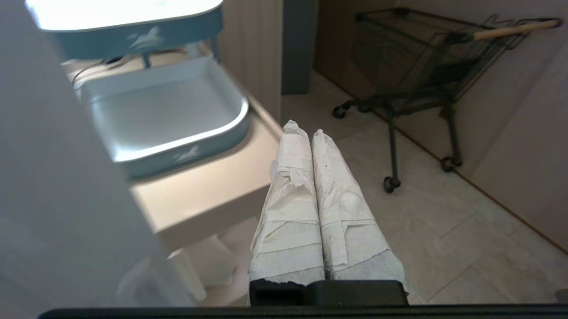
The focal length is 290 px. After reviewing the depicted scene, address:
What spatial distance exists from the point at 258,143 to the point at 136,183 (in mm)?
260

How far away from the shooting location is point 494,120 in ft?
5.069

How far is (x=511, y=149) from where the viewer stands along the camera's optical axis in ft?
5.011

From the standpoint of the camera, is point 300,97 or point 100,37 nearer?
point 100,37

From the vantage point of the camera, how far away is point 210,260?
0.824 metres

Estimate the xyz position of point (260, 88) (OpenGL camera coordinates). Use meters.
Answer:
(-0.112, 0.314, -1.276)

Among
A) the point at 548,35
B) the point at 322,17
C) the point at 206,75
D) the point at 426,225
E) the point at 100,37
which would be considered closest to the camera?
the point at 100,37

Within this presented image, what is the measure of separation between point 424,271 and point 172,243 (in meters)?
1.301

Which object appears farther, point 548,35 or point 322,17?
point 322,17

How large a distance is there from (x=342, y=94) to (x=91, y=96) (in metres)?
2.073

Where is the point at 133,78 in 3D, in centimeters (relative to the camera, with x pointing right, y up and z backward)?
(-39.7, 21.1, -74.4)

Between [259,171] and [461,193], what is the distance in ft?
5.336

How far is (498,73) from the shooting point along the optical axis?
1441 mm

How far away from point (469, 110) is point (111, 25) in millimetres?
1786

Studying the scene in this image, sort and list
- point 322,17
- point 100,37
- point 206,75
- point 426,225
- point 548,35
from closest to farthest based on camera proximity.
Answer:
point 100,37 < point 206,75 < point 548,35 < point 426,225 < point 322,17

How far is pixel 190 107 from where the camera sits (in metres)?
0.733

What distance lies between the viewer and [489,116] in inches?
61.48

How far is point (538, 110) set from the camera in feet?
4.471

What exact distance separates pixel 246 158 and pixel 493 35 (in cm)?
102.0

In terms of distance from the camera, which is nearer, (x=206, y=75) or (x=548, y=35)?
(x=206, y=75)

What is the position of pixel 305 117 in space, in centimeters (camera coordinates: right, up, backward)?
(14.8, 33.0, -224.2)

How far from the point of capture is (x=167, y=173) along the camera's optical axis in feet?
1.890
